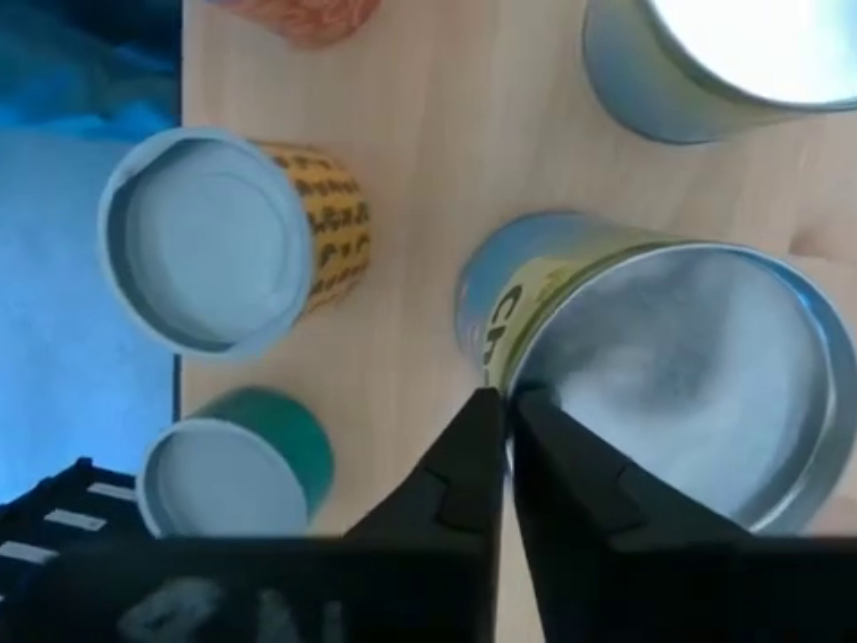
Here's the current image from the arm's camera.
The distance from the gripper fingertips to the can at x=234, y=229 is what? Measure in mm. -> 98 mm
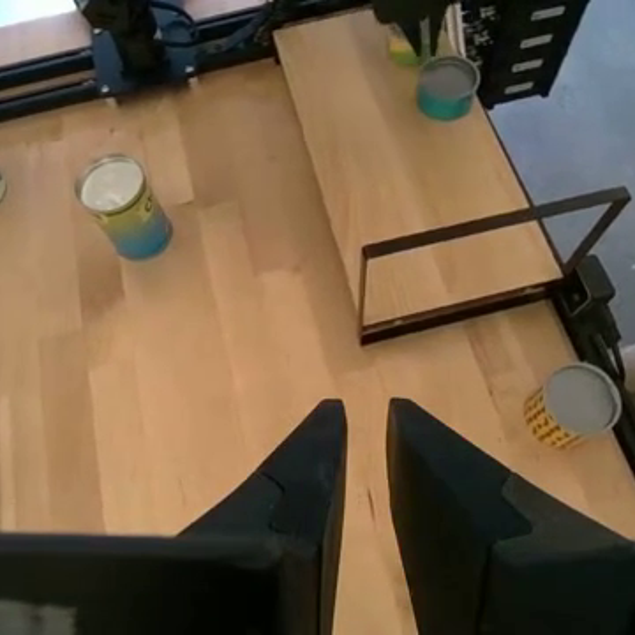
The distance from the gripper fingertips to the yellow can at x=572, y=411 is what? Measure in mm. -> 431 mm
